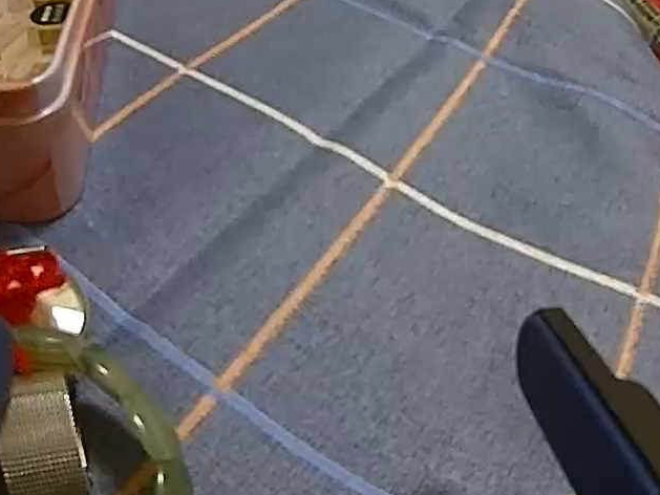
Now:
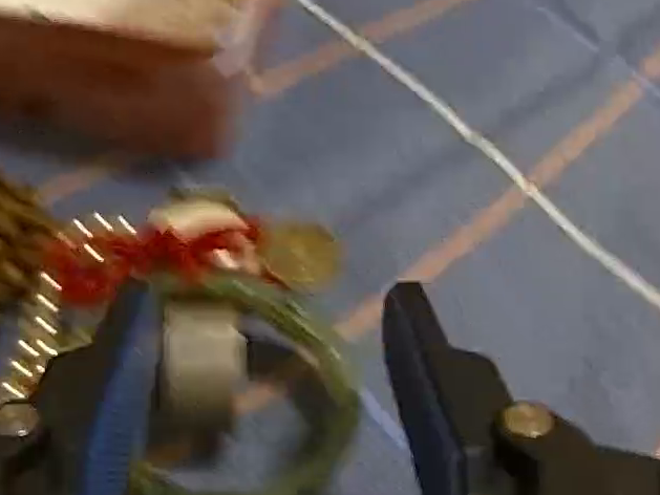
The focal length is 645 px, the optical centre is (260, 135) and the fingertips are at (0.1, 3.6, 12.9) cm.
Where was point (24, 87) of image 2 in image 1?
out of view
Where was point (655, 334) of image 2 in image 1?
[562, 295]
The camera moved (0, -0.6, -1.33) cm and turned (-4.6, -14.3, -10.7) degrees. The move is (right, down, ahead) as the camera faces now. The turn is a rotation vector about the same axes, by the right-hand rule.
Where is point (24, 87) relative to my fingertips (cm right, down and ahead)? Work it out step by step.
Same point in image 1: out of view, so can't triangulate
Depth ≈ 20.2 cm
Right of the camera ≈ -7.8 cm
Down from the camera ≈ -1.6 cm
Offset = (right, down, depth) - fingertips = (-7.8, -1.6, 20.2) - (0.1, 3.6, 12.9) = (-7.9, -5.2, 7.3) cm
Between the fingers? no
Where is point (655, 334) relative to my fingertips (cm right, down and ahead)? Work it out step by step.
Same point in image 1: (562, 295)
Lens distortion: too large to triangulate
Depth ≈ 16.3 cm
Right of the camera ≈ 12.1 cm
Down from the camera ≈ 6.1 cm
Offset = (right, down, depth) - fingertips = (12.1, 6.1, 16.3) - (0.1, 3.6, 12.9) = (12.0, 2.5, 3.4) cm
Between the fingers? no
